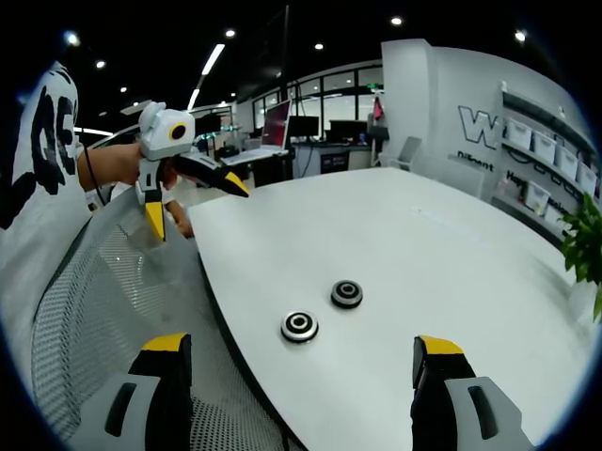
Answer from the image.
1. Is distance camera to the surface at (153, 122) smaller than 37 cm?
Yes
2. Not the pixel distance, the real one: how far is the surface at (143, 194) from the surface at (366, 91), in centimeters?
346.5 cm
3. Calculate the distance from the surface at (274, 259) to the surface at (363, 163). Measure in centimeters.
207.2 cm
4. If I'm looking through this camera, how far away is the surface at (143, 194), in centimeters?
18.3 cm
